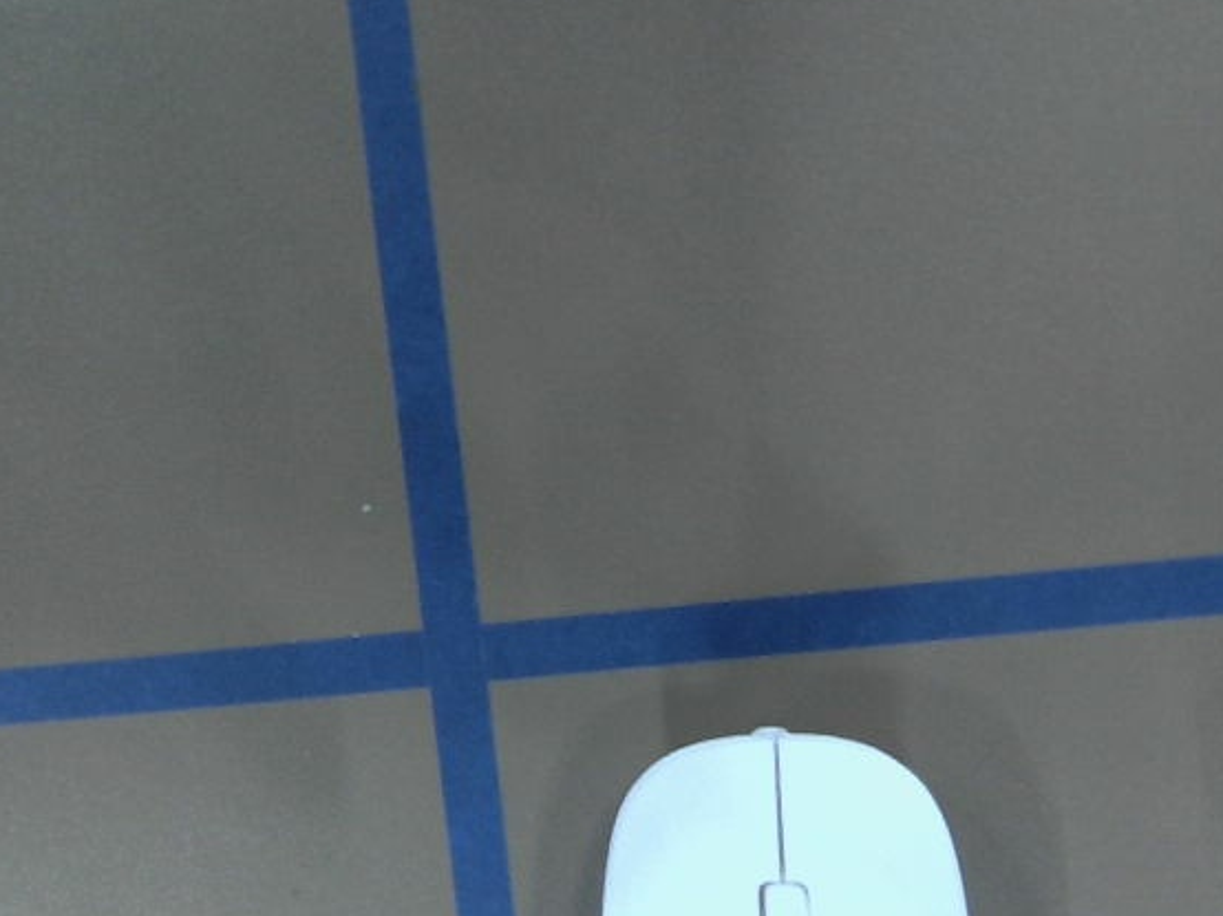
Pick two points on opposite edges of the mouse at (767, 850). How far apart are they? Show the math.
Actual size: about 5.2 cm
Edges: (610, 850), (956, 850)
Size in the image = 956 - 610 = 346 px
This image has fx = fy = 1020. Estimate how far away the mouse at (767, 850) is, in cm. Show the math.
Depth = focal length * actual size / size in the image = 1020 * 5.2 / 346 = 15.3 cm
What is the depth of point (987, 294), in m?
0.17
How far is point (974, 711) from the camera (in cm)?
16.9
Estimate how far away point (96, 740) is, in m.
0.18
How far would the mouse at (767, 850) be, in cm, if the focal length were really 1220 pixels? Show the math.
Depth = focal length * actual size / size in the image = 1220 * 5.2 / 346 = 18.3 cm
